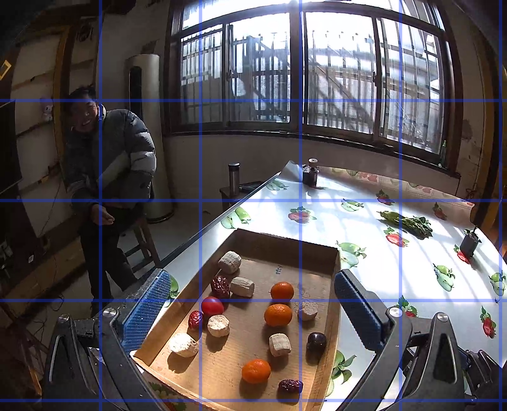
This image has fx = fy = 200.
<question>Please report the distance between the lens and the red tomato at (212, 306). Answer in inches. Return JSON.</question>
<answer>{"estimate_in": 9.2}</answer>
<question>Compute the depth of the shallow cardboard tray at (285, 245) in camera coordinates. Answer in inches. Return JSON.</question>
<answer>{"estimate_in": 13.8}</answer>
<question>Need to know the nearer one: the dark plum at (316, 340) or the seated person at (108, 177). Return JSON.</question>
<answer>{"estimate": "dark plum"}</answer>
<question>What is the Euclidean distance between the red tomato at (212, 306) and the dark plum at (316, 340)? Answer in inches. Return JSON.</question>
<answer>{"estimate_in": 5.6}</answer>
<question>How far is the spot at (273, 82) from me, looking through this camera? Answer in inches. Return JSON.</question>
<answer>{"estimate_in": 50.8}</answer>
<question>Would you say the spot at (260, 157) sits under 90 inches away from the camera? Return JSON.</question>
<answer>{"estimate": true}</answer>
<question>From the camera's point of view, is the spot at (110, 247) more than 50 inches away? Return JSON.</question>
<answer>{"estimate": false}</answer>
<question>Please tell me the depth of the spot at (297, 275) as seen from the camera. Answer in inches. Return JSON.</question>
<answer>{"estimate_in": 12.3}</answer>
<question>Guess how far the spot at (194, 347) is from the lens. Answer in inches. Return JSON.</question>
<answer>{"estimate_in": 7.3}</answer>
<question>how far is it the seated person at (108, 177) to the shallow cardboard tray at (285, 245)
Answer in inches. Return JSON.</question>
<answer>{"estimate_in": 34.4}</answer>
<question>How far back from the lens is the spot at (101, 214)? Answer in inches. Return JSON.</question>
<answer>{"estimate_in": 26.0}</answer>
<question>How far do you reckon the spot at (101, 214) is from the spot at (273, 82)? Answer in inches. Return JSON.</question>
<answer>{"estimate_in": 58.0}</answer>
